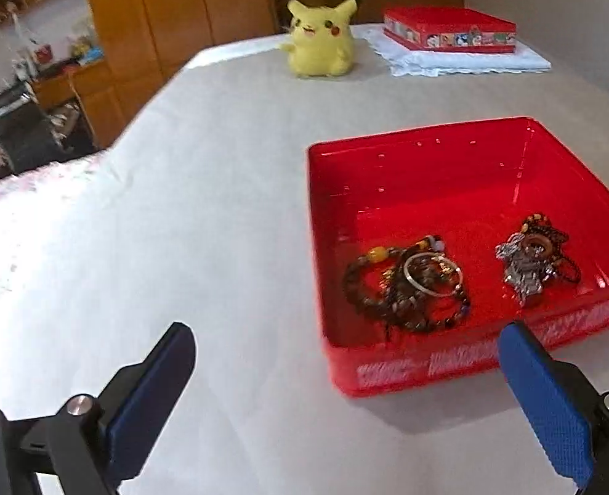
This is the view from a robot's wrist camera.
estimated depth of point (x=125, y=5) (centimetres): 168.6
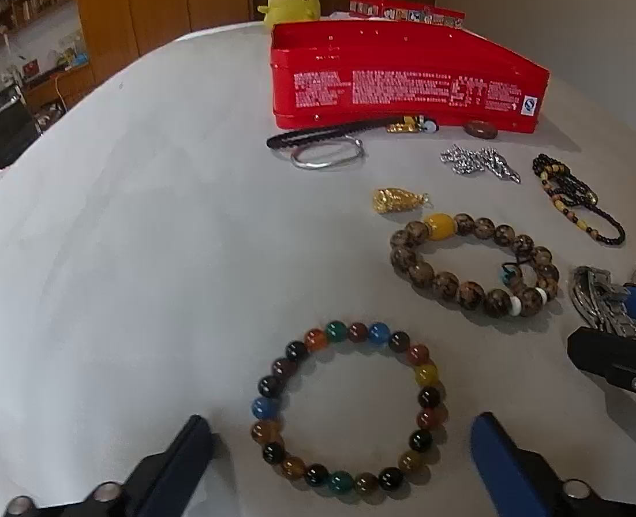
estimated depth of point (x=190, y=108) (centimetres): 33.1
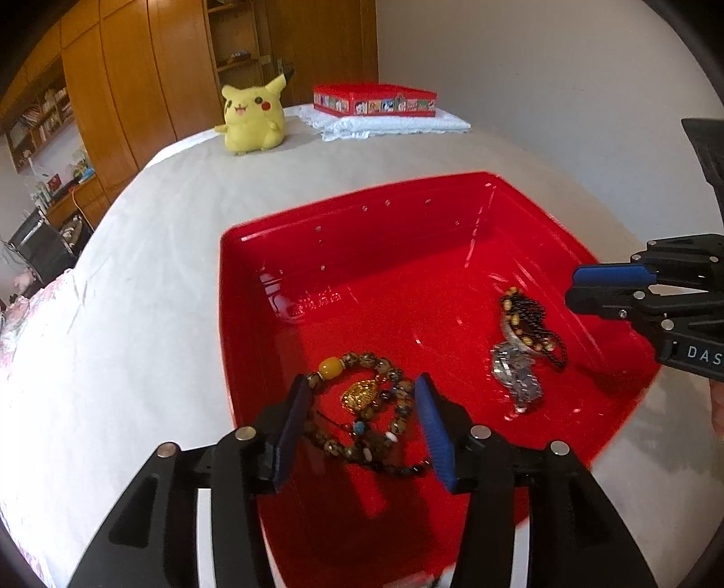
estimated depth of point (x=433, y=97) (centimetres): 51.5
